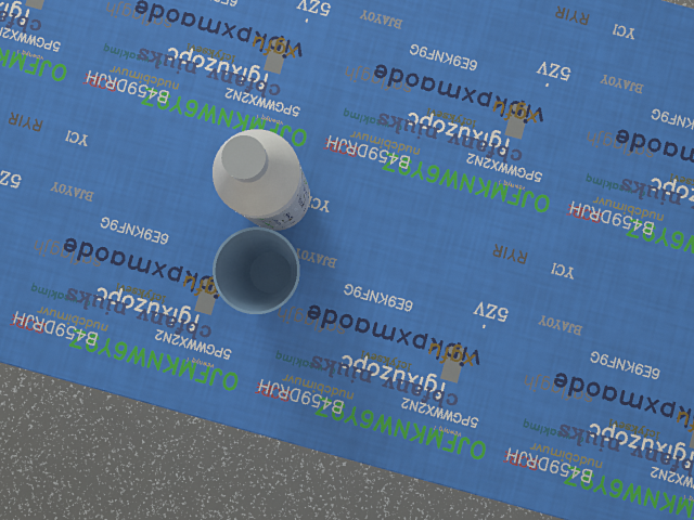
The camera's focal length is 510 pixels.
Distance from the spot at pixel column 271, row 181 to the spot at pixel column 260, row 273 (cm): 14.7
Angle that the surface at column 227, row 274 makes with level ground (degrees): 81
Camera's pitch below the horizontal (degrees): 87
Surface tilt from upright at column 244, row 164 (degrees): 90
